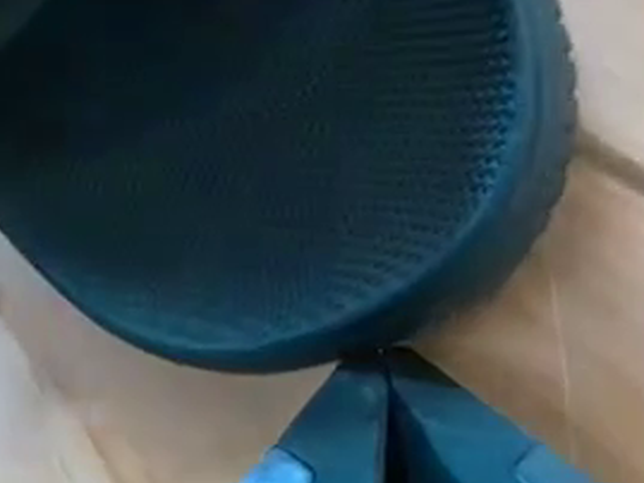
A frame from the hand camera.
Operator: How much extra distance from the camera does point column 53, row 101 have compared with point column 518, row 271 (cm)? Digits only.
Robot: 2.3
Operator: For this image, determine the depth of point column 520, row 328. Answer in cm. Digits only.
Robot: 10.9
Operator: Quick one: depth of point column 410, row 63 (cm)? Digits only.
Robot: 10.7
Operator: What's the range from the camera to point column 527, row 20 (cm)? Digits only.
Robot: 9.9
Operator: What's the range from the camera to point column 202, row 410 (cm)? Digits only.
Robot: 13.7
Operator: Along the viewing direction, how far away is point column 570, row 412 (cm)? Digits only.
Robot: 10.4
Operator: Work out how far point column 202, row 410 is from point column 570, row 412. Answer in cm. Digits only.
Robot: 6.4
